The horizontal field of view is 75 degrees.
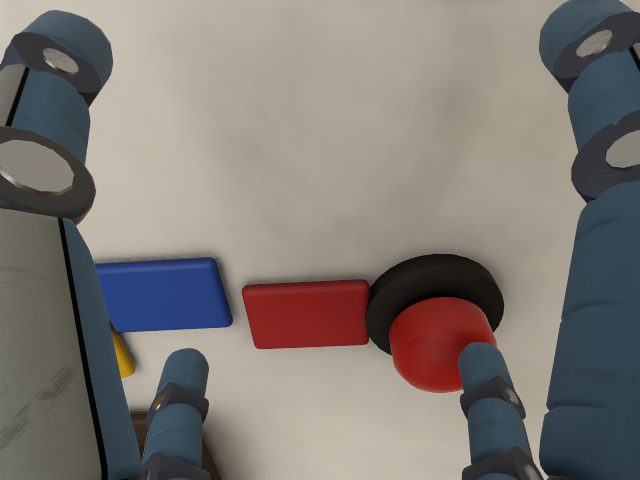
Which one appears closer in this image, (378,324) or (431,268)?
(431,268)

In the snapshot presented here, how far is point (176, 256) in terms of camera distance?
8.59 inches

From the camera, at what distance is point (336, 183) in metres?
0.192

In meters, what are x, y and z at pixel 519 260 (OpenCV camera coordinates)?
(0.105, 0.011, 0.219)

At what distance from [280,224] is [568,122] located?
0.442 feet

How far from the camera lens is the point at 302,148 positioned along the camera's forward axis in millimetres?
182

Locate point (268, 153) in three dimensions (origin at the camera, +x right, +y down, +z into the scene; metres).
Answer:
(-0.023, -0.038, 0.184)

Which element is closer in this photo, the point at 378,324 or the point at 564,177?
the point at 564,177

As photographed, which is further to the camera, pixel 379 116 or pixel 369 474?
pixel 369 474

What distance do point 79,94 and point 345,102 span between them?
109 millimetres

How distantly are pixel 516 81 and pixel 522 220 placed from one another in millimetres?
69

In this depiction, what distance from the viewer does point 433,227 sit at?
206 mm

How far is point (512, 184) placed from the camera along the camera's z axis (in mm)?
192

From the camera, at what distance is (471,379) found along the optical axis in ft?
0.516

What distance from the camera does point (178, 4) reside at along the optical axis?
150mm

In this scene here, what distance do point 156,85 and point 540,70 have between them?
152mm

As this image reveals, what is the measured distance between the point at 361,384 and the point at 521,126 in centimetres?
19.0

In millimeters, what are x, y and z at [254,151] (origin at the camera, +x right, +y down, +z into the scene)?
(-29, -39, 183)

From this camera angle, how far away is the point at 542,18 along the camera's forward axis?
0.152 metres

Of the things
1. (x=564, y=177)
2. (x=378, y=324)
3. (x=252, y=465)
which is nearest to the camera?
(x=564, y=177)

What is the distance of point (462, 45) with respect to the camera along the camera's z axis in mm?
157

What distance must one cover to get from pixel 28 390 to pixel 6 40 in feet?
0.559

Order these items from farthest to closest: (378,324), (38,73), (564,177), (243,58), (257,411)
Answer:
(257,411) > (378,324) > (564,177) > (243,58) > (38,73)
